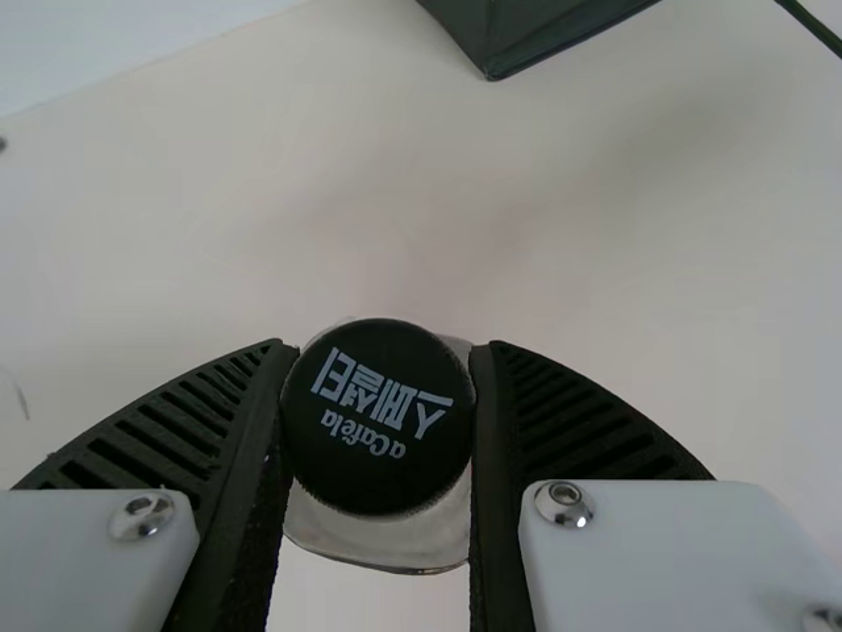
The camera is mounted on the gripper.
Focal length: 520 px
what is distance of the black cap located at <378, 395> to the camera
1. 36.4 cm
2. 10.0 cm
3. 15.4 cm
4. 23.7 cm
2. 10.0 cm
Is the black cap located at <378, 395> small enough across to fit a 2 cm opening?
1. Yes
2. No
2. No
